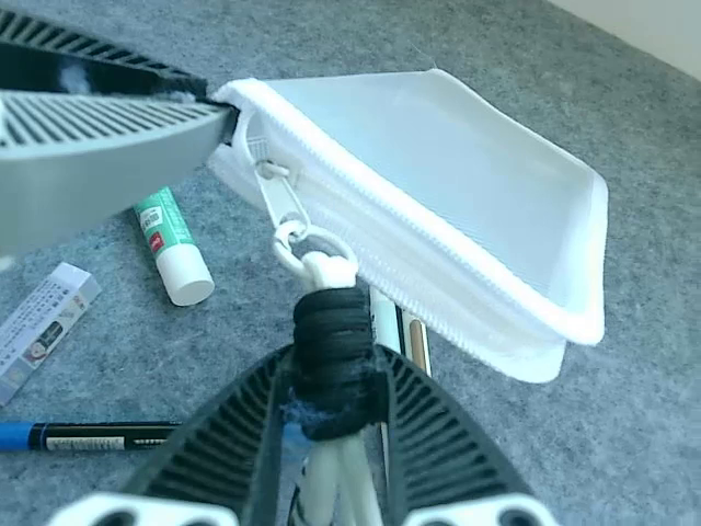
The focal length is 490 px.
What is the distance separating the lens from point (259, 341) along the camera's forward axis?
221mm

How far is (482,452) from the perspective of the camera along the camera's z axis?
0.291 ft

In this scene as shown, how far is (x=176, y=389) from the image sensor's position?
20.5 cm

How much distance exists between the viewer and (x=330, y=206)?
0.442 feet

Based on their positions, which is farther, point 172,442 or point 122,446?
point 122,446

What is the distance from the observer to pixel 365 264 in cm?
14.3

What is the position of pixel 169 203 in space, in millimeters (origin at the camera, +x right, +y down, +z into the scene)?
(-97, -30, 247)

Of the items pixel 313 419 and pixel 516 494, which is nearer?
pixel 516 494

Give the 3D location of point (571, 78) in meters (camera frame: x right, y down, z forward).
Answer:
(0.148, -0.132, 0.354)

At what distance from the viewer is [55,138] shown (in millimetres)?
94

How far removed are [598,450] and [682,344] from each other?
8.1cm

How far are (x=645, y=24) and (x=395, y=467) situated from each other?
1.427 feet

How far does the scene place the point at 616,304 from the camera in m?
0.26

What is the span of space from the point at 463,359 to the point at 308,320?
0.430ft

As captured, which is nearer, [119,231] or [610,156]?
[119,231]

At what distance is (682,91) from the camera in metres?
0.37

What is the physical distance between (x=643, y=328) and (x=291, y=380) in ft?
0.70

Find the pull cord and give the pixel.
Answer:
(329, 318)
